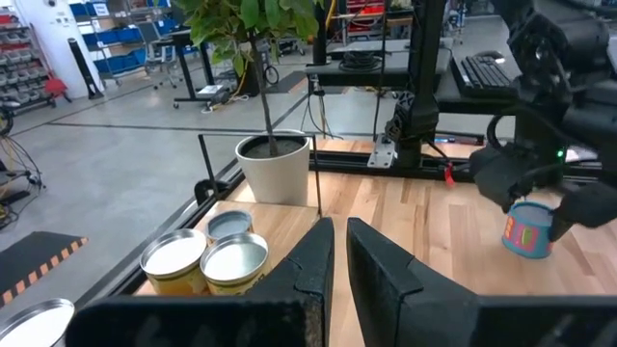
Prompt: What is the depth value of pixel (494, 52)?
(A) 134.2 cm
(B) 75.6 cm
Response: A

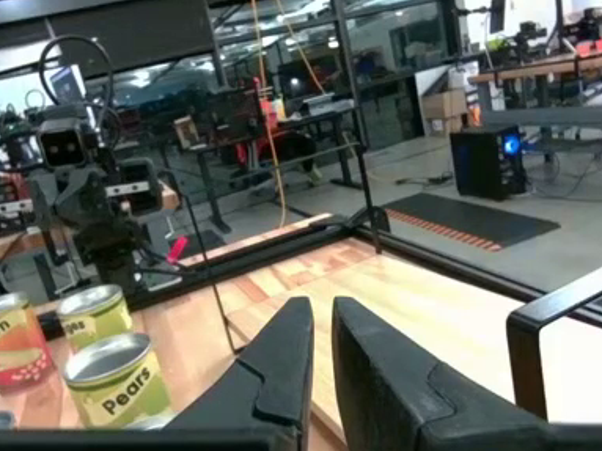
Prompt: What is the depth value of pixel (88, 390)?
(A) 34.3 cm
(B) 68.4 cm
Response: A

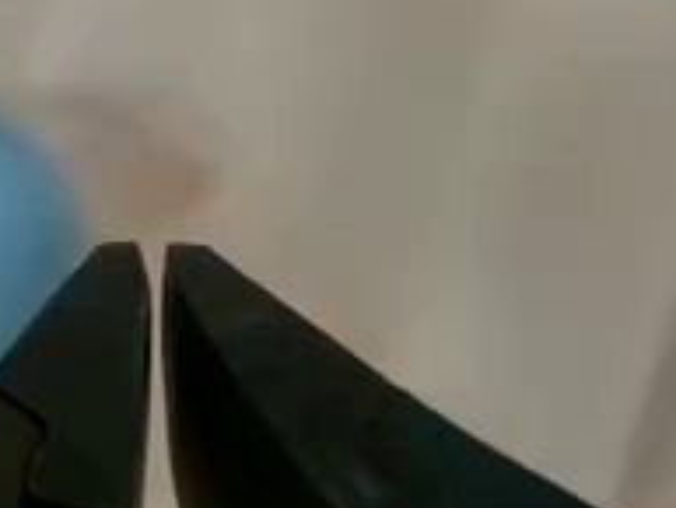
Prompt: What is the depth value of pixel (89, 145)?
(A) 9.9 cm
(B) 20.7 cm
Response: B

